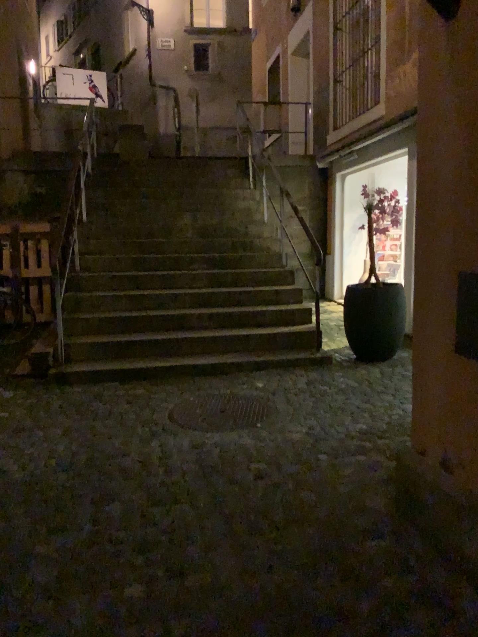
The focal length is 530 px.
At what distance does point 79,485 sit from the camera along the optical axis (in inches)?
101

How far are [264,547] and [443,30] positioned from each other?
203cm

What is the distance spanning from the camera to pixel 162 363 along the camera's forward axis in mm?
4496

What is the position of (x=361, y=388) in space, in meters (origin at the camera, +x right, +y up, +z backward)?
(0.92, -0.57, -3.92)

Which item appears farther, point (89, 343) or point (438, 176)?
point (89, 343)

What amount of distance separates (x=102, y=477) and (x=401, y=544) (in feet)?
4.75

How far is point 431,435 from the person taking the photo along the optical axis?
6.72 ft

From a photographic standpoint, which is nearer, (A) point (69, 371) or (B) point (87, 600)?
(B) point (87, 600)

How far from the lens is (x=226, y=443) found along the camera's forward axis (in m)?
3.05

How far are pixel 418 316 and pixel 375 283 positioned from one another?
2.68 m

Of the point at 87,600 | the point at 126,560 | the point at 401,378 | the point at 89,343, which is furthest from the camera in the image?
the point at 89,343

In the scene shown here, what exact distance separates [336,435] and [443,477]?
115 cm

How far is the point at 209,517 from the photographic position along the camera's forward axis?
7.50 feet

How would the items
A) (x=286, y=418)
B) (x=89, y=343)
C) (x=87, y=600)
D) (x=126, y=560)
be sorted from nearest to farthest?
1. (x=87, y=600)
2. (x=126, y=560)
3. (x=286, y=418)
4. (x=89, y=343)

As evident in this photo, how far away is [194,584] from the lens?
1879 mm

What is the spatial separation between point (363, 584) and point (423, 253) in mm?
1225

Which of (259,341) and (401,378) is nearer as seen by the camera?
(401,378)

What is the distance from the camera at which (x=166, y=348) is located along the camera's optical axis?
4.70m

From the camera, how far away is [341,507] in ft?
7.59

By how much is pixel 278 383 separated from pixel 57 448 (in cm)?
179

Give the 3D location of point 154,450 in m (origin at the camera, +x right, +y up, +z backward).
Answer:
(-0.47, -0.78, -2.96)

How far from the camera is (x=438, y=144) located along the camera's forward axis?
1901 millimetres

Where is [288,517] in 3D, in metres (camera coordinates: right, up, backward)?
(0.22, -0.89, -2.26)
